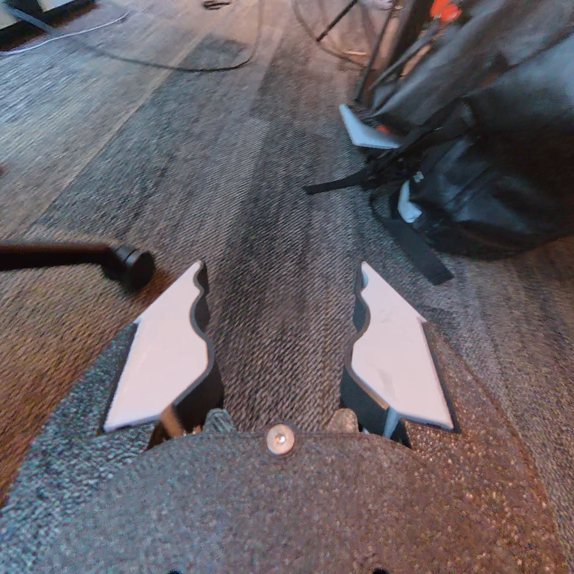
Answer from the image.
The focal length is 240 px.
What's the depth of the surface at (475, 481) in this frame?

0.049 meters

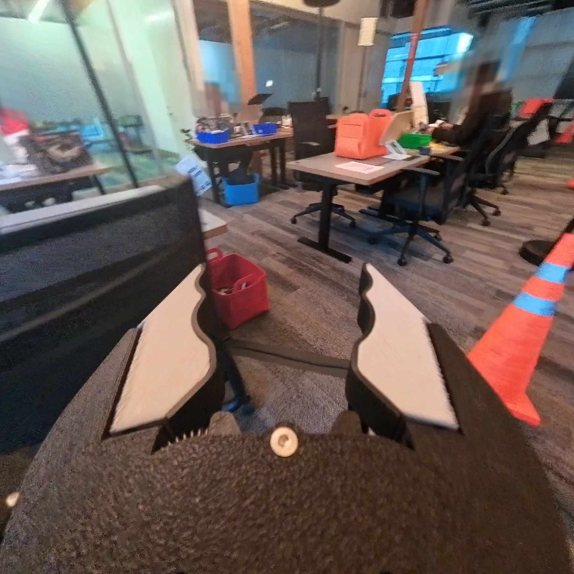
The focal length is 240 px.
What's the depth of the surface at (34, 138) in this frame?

1.755 meters

